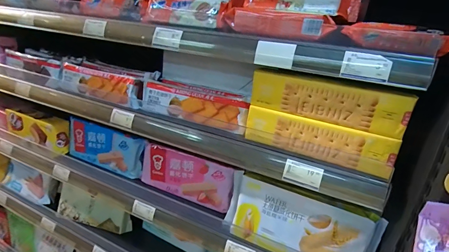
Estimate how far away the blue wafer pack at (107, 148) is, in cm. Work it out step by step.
Edge pixels: (70, 137), (142, 160)
True span ≈ 22.5 cm
Span in pixels = √((142 - 70)² + (160 - 137)²) = 76 px
Focal length ≈ 280 px
Depth = focal length × true span / span in pixels = 280 × 22.5 / 76 = 82.9 cm
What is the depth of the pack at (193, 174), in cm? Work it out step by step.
Edge pixels: (142, 162), (233, 192)
True span ≈ 24.9 cm
Span in pixels = √((233 - 142)² + (192 - 162)²) = 96 px
Depth = focal length × true span / span in pixels = 280 × 24.9 / 96 = 72.6 cm
